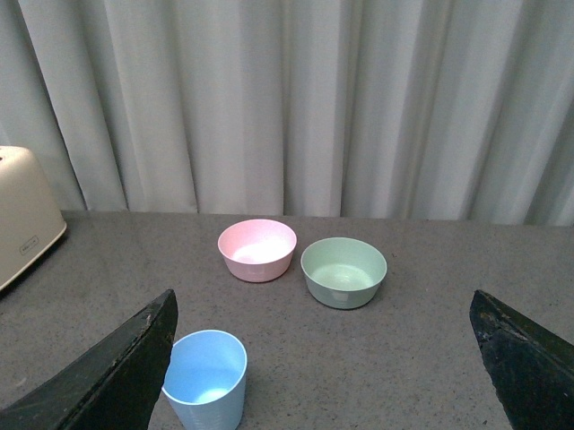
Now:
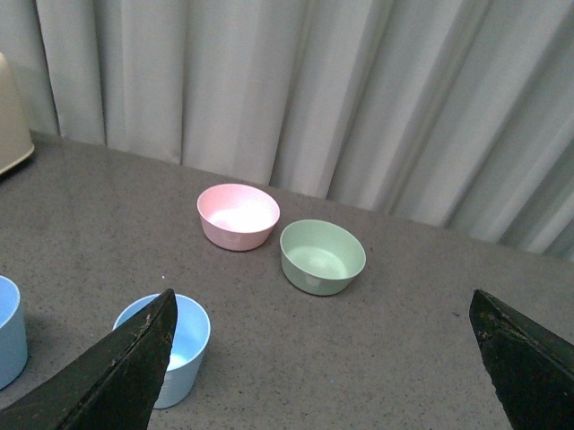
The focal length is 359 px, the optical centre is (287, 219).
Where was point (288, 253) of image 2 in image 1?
[311, 275]
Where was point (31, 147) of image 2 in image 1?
[64, 225]
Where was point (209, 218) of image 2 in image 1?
[232, 256]
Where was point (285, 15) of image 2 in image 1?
[264, 59]
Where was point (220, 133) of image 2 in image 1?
[228, 176]
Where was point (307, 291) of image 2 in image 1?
[336, 307]
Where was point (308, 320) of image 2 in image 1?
[342, 334]
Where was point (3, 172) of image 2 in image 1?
[42, 253]
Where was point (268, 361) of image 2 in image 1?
[310, 380]
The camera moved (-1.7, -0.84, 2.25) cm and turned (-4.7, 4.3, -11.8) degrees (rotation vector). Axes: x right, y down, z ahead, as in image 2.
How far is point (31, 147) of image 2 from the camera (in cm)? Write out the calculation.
In image 1: (64, 225)
Lens distortion: small
Without the rotation = (64, 225) rotated by (4.7, -4.3, 11.8) degrees = (30, 144)
Disparity in y = 144 − 147 = -3 px, too small to triangulate
Depth by eye ≈ 57.0 cm
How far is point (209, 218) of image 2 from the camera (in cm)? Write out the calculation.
In image 1: (232, 256)
Lens distortion: small
Without the rotation = (232, 256) rotated by (4.7, -4.3, 11.8) degrees = (201, 212)
Disparity in x = 201 − 209 = -8 px, too small to triangulate
Depth by eye ≈ 54.0 cm
